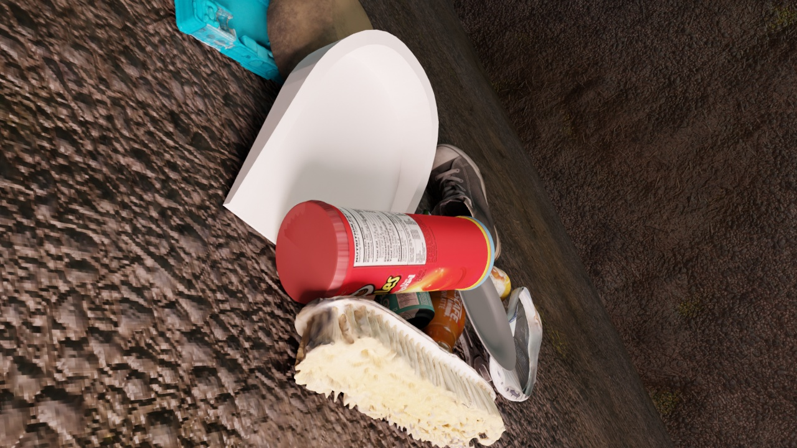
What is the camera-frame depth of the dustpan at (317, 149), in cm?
57.6
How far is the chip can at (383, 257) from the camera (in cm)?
54.1
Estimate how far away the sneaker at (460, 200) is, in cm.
94.9
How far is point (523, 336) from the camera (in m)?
0.820
